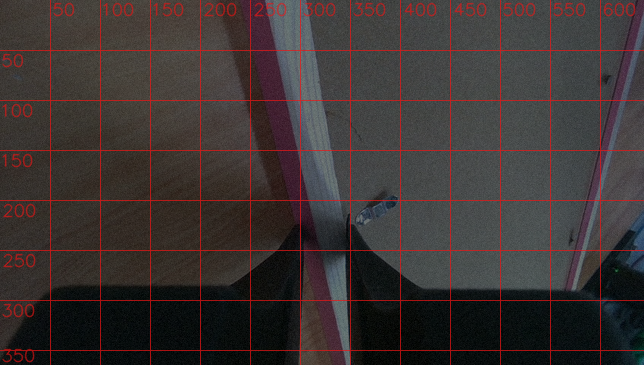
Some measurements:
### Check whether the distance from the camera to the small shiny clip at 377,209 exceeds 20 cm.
no

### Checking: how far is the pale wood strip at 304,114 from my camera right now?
11.7 cm

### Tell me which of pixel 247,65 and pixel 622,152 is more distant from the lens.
pixel 622,152

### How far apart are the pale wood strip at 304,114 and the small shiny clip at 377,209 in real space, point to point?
6.8 cm

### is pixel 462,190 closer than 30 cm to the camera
yes

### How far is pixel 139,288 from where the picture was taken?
3.5 cm

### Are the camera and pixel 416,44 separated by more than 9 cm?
yes

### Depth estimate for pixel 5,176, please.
8.7 cm

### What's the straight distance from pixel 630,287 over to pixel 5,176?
72.6 cm

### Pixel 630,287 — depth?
51.3 cm

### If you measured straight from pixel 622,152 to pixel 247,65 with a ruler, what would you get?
48.6 cm

